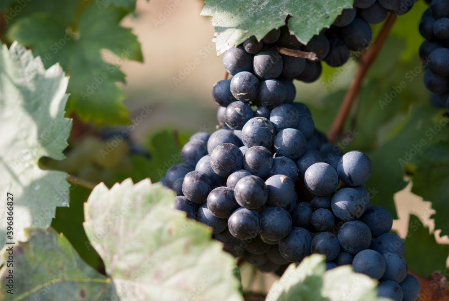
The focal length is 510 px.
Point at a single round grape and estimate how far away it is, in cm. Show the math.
Position in the image: (354, 168)
Opposite edges: (343, 182), (365, 154)
Span in pixels = √((365 − 343)² + (182 − 154)²) = 36 px
True span ≈ 1.3 cm
Depth = focal length × true span / span in pixels = 510 × 1.3 / 36 = 18.4 cm
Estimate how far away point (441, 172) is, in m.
0.228
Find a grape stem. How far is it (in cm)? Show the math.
Position in the image: (358, 80)
Opposite edges: (329, 141), (392, 14)
Span in pixels = √((392 − 329)² + (141 − 14)²) = 142 px
True span ≈ 7.2 cm
Depth = focal length × true span / span in pixels = 510 × 7.2 / 142 = 25.9 cm
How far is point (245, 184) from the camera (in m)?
0.178
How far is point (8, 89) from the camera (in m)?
0.208
